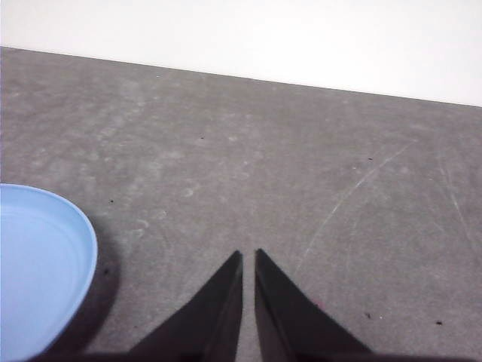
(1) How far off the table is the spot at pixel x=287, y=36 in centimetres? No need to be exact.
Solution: 9
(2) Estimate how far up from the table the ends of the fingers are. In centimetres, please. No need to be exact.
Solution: 12
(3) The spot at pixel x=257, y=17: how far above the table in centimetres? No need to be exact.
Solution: 11
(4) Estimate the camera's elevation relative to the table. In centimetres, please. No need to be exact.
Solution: 21
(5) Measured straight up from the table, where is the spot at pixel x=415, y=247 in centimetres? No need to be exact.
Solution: 0
